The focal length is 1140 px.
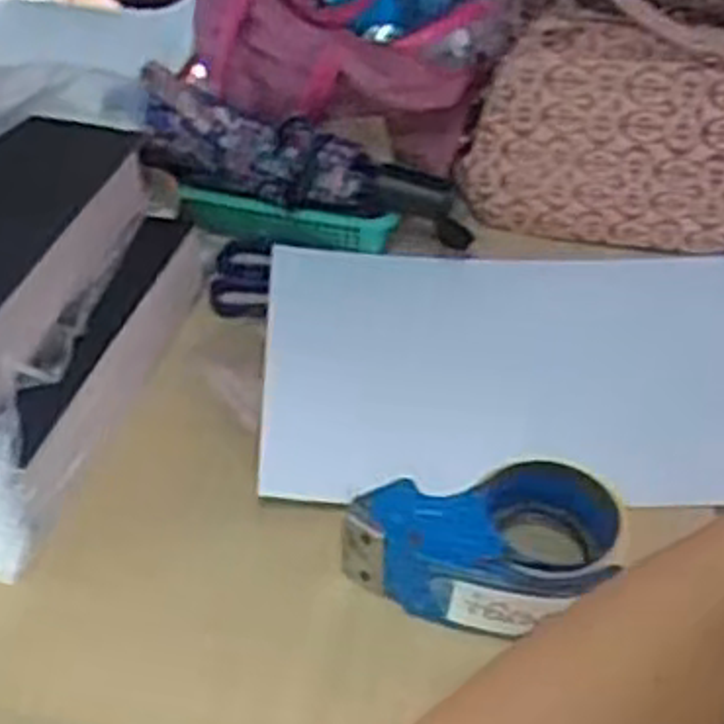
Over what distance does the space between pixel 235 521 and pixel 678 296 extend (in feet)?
1.49

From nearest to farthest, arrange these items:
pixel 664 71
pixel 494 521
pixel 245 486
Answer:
pixel 494 521 < pixel 245 486 < pixel 664 71

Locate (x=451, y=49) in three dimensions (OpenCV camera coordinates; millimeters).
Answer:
(72, -253, 931)

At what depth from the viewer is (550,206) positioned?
95.1 centimetres

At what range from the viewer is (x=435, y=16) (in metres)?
0.97

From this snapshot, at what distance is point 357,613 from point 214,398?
0.658 ft

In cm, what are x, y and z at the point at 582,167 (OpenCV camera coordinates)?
(17.8, -15.7, 92.5)

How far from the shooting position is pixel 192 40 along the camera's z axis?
3.335 ft

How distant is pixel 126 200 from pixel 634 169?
40.0 centimetres

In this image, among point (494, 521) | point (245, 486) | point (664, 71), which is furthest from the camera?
point (664, 71)

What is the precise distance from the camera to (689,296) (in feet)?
3.23

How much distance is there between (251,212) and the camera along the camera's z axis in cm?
93.1

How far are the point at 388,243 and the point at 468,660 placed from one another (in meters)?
0.38

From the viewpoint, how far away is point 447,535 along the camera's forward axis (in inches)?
25.96

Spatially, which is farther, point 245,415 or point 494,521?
point 245,415

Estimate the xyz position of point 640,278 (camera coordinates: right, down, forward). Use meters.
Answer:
(0.236, -0.070, 0.967)

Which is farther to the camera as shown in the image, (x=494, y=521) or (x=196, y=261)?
(x=196, y=261)

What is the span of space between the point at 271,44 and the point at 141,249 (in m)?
0.20

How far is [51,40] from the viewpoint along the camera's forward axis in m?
1.13

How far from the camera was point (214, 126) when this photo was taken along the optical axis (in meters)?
0.89

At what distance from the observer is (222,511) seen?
754 mm

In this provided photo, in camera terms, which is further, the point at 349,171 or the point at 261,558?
the point at 349,171

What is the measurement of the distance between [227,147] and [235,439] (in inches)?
9.65
